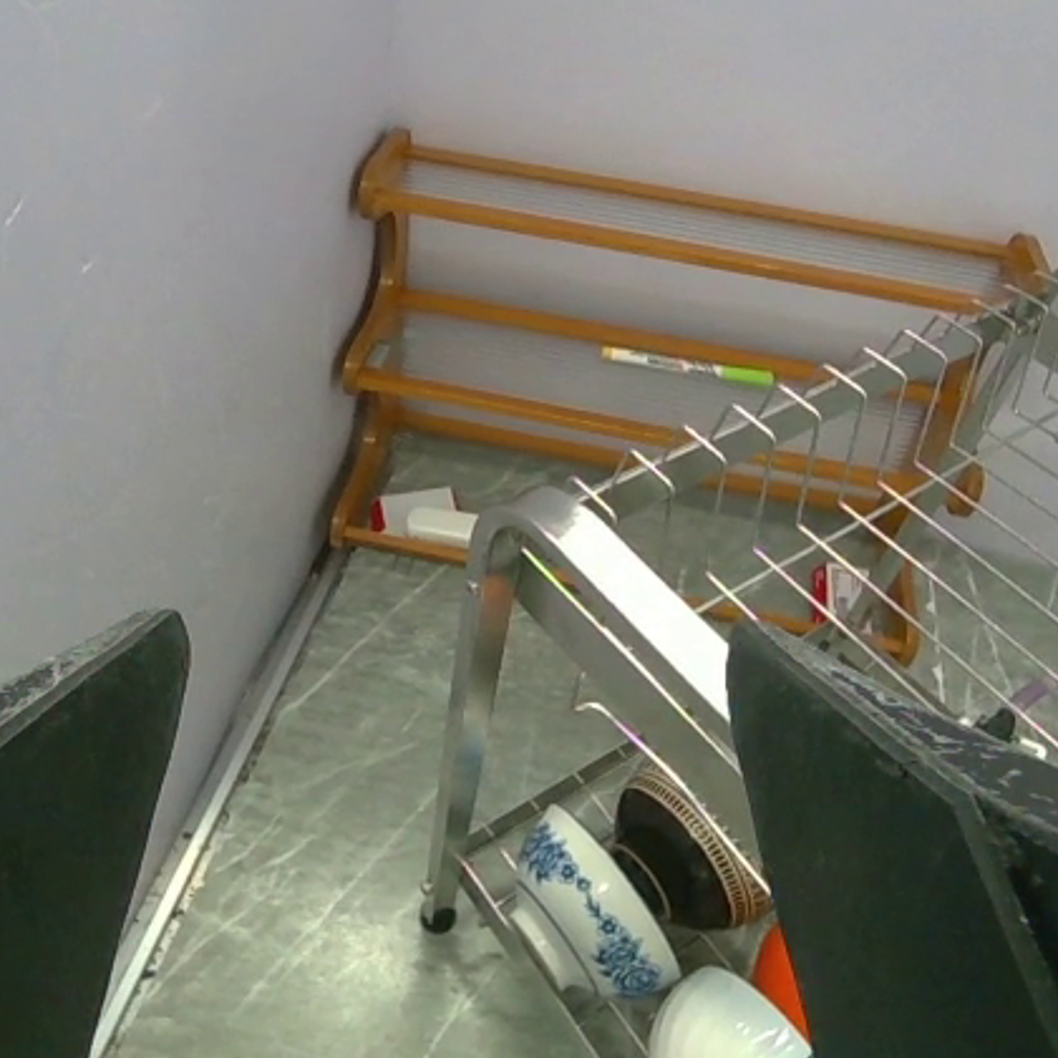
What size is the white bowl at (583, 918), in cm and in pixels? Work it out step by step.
Actual span: about 9.9 cm
Opposite edges: (525, 841), (638, 995)
Span in the image = sqrt((638 - 525)^2 + (995 - 841)^2) = 191 px
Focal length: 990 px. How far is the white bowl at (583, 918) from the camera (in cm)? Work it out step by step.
Depth = focal length * actual span / span in the image = 990 * 9.9 / 191 = 51.3 cm
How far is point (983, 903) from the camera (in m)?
0.077
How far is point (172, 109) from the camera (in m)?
0.452
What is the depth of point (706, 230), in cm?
76.6
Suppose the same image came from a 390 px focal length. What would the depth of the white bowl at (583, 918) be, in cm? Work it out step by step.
Depth = focal length * actual span / span in the image = 390 * 9.9 / 191 = 20.2 cm
